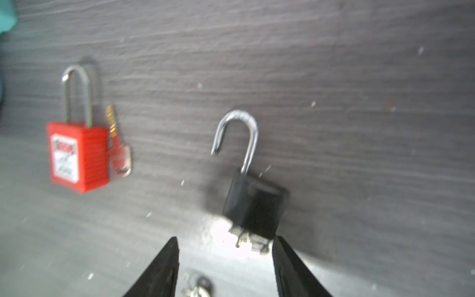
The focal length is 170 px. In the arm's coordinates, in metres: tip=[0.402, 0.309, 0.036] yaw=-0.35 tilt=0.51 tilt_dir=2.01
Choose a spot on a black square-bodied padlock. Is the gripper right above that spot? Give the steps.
Black square-bodied padlock: at (254, 205)
Where the gripper would land: (232, 233)
Offset right in the image ≈ 0.016 m
Offset up in the image ≈ 0.022 m
Image right, in the arm's axes = (cos(yaw), sin(yaw)) = (cos(-0.35), sin(-0.35)) = (0.939, -0.343)
Image up, in the arm's axes = (-sin(yaw), cos(yaw)) = (0.343, 0.939)
Move = offset right × image right + offset up × image up = 0.016 × (0.939, -0.343) + 0.022 × (0.343, 0.939) = (0.023, 0.015) m
Goal = tip + move = (0.402, 0.309) + (0.023, 0.015) = (0.425, 0.324) m
Distance to move = √(0.023² + 0.015²) = 0.027 m
Lined up (within 0.02 m)? 0.027 ≥ 0.02, so no
